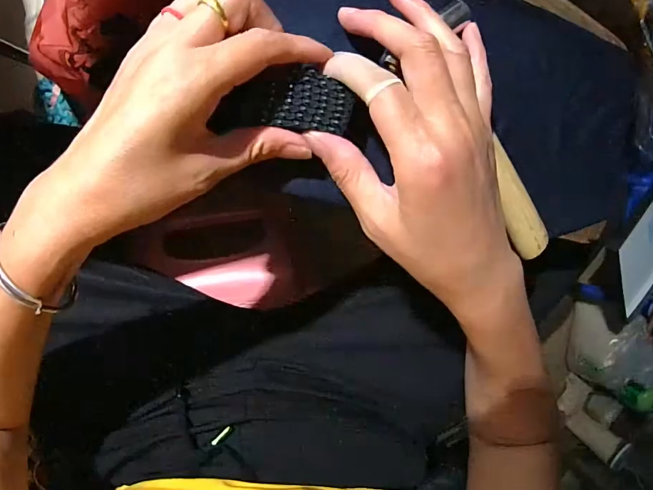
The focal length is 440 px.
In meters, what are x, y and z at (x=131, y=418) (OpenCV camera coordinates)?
(-0.170, 0.160, 0.346)

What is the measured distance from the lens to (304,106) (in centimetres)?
19.5

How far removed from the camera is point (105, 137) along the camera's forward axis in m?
0.16

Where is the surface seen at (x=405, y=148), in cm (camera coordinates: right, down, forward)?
(3.4, -4.0, 18.2)

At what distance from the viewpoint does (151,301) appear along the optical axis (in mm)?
420

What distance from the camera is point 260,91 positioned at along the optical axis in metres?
0.18

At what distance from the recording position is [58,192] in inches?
6.42

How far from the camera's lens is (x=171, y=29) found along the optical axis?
0.524ft

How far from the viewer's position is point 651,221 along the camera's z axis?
75.6cm

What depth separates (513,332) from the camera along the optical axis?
242 millimetres

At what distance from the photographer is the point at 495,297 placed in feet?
0.72

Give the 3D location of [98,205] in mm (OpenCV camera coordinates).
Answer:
(-93, -15, 164)
